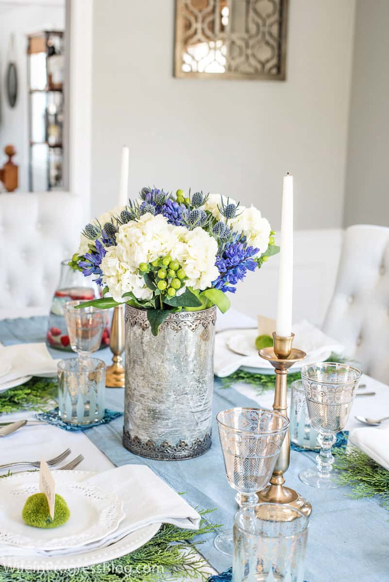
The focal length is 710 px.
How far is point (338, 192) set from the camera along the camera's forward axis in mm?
3666

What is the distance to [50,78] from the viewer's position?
6.10 m

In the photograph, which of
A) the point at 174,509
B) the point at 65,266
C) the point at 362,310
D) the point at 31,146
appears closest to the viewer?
the point at 174,509

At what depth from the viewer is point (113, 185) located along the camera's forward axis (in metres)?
3.22

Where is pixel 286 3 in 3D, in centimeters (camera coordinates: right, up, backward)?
(43, 135, -331)

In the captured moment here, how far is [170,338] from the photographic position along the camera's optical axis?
1078 mm

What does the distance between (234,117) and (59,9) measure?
388cm

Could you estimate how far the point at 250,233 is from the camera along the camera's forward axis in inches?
43.1

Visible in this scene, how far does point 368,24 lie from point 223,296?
9.11ft

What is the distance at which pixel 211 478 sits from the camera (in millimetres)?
1063

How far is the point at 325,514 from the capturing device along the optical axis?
0.96 metres

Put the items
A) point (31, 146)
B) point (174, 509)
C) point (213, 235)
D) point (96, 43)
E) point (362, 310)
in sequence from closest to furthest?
point (174, 509)
point (213, 235)
point (362, 310)
point (96, 43)
point (31, 146)

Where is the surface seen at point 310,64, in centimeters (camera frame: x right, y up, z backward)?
(57, 111, -345)

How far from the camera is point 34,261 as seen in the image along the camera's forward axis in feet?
7.73

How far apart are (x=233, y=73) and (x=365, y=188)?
858 millimetres

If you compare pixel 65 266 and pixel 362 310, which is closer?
pixel 65 266

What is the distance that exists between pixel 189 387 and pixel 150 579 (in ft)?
1.16

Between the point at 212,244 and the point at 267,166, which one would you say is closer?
the point at 212,244

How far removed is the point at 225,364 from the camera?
58.1 inches

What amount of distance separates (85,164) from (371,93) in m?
1.41

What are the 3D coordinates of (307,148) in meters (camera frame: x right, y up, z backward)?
(0.56, 0.72, -3.54)

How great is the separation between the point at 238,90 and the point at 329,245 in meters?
0.86

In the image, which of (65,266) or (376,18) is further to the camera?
(376,18)
